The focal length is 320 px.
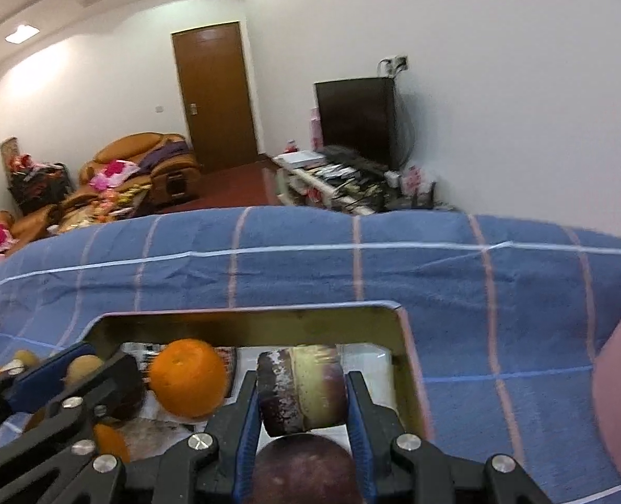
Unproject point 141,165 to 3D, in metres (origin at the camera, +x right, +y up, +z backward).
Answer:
(-1.847, 1.025, -3.123)

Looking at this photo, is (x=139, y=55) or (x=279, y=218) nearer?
(x=279, y=218)

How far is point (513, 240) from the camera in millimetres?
198

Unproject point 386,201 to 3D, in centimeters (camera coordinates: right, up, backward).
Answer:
(30.7, 21.2, -127.7)

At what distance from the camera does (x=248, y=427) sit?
8.2cm

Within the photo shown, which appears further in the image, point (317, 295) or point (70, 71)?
point (70, 71)

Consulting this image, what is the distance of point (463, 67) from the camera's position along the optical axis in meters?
0.992

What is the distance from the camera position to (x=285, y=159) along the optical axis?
2.121m

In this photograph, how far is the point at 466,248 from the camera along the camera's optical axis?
0.203 m

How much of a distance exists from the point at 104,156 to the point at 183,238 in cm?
395.9

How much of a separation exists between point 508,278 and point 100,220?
79.37 inches

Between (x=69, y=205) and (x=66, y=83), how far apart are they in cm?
190.5

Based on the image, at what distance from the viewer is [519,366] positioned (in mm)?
166

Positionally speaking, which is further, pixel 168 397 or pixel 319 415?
pixel 168 397

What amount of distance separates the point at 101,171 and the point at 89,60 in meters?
1.731

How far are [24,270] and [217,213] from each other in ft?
1.024

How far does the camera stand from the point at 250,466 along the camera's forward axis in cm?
7.4

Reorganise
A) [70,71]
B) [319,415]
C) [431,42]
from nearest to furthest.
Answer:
[319,415]
[431,42]
[70,71]

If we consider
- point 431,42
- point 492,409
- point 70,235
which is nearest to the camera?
point 492,409

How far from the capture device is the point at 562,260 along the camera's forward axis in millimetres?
182

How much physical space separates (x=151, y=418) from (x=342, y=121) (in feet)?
5.916

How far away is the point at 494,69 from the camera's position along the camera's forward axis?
86.2 cm

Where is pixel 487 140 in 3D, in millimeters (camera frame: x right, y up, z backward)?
(654, 439, -1016)
